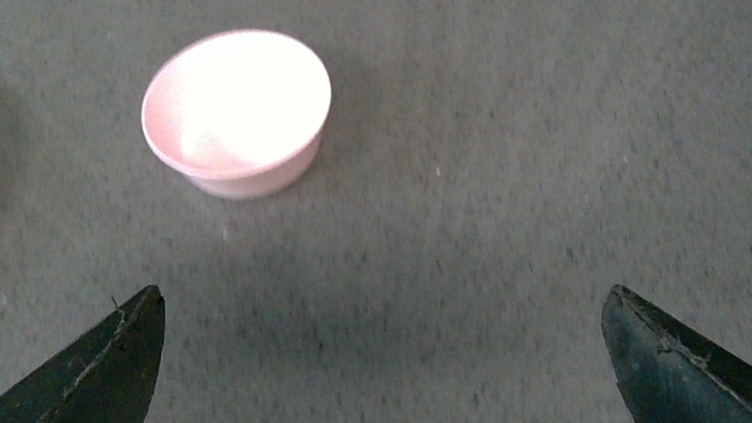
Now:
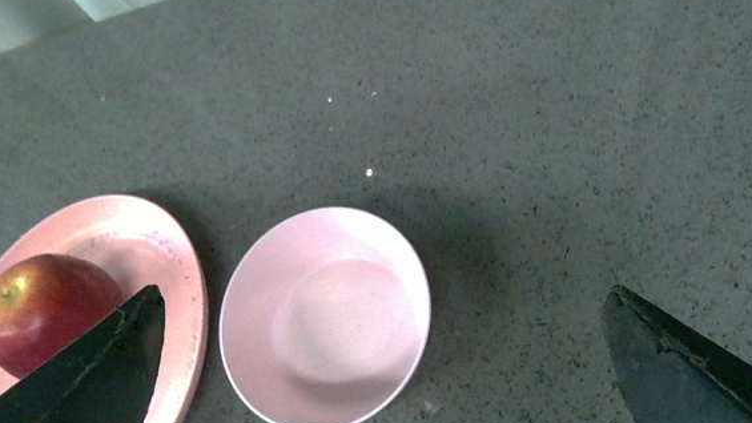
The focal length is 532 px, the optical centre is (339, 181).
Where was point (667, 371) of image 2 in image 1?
on the gripper
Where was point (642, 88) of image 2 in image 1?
[350, 17]
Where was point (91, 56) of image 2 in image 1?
out of view
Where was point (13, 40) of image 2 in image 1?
out of view
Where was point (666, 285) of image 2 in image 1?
[342, 134]
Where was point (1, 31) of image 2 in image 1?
out of view
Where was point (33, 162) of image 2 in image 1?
out of view
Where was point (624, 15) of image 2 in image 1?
out of view
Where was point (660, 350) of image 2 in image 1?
on the gripper
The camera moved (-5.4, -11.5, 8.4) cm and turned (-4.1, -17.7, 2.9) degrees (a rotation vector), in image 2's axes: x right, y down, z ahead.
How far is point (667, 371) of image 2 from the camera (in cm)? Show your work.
Same point in image 1: it moves with the camera, so can't triangulate
Depth by eye ~ 8.2 cm
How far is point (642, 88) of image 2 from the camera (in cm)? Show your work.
Same point in image 1: (350, 17)
Lens distortion: small
Corrected for the turn = (350, 17) rotated by (4.1, 17.7, -2.9) degrees = (513, -41)
Shift in x = 513 - 642 = -129 px
Pixels from centre = 513 - 339 = 174 px
Depth = (focal length * move right - pixels from centre * move ahead) / shift = (532 * (-5.4) - 174 * 8.4) / (-129) = (-2872.8 - 1461.6) / (-129) = -4334.4 / (-129) = 33.6 cm
